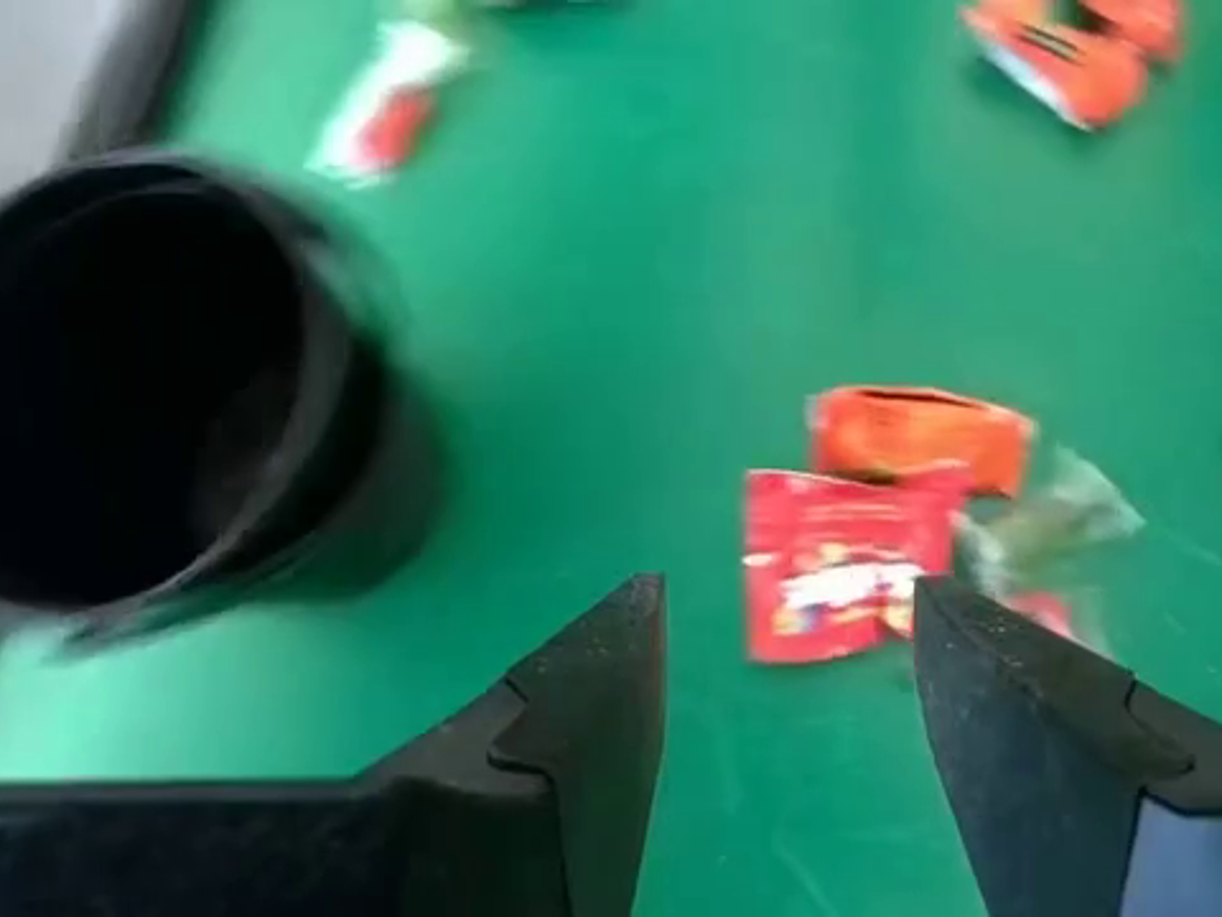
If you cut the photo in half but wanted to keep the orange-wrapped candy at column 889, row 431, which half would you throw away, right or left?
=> Left.
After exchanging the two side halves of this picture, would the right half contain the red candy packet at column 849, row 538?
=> No.
